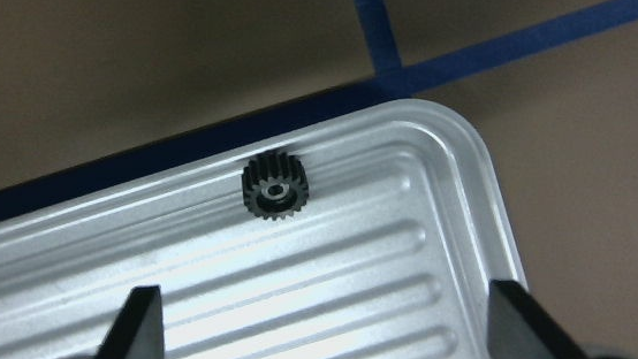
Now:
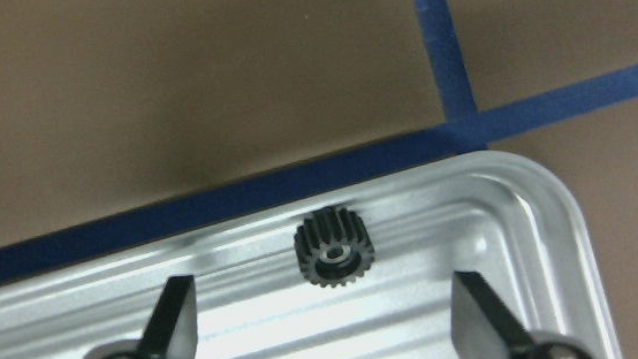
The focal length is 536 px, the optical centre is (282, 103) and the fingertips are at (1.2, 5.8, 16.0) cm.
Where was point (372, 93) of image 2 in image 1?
[310, 52]
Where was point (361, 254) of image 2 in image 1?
[296, 191]
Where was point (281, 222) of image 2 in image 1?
[230, 166]
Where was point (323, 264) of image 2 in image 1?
[265, 199]
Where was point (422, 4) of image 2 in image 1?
out of view
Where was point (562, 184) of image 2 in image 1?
[473, 128]
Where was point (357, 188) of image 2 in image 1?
[295, 133]
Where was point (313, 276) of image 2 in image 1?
[256, 210]
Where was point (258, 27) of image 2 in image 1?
out of view
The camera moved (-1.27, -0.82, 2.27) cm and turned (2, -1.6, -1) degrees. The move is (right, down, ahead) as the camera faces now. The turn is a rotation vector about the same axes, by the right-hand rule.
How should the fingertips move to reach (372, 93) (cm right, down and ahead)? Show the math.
Match in image 1: (310, 52)
Lens distortion: small
Corrected for the turn = (310, 52) rotated by (-2, 1.6, 1) degrees = (326, 71)
Parallax in x = 326 - 372 = -46 px
Pixels from centre = 326 - 282 = 44 px
Depth = (focal length * move right - pixels from centre * move ahead) / parallax = (536 * (-1.27) - 44 * 2.27) / (-46) = (-680.72 - 99.88) / (-46) = -780.6 / (-46) = 17.0 cm
Right of the camera = (x - centre x) * depth / focal length = (372 - 282) * 17.0 / 536 = 2.9 cm
Down from the camera = (y - centre y) * depth / focal length = (93 - 103) * 17.0 / 536 = -0.3 cm
Offset = (right, down, depth) - fingertips = (2.9, -0.3, 17.0) - (1.2, 5.8, 16.0) = (1.7, -6.1, 1.0) cm
Between the fingers? no
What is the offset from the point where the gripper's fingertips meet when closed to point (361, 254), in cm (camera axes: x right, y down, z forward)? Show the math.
Match in image 1: (296, 191)
Lens distortion: small
Corrected for the turn = (296, 191) rotated by (-2, 1.6, 1) degrees = (309, 211)
Parallax in x = 309 - 361 = -52 px
Pixels from centre = 309 - 282 = 27 px
Depth = (focal length * move right - pixels from centre * move ahead) / parallax = (536 * (-1.27) - 27 * 2.27) / (-52) = (-680.72 - 61.29) / (-52) = -742.01 / (-52) = 14.3 cm
Right of the camera = (x - centre x) * depth / focal length = (361 - 282) * 14.3 / 536 = 2.1 cm
Down from the camera = (y - centre y) * depth / focal length = (254 - 103) * 14.3 / 536 = 4.0 cm
Offset = (right, down, depth) - fingertips = (2.1, 4.0, 14.3) - (1.2, 5.8, 16.0) = (0.9, -1.8, -1.7) cm
Between the fingers? no
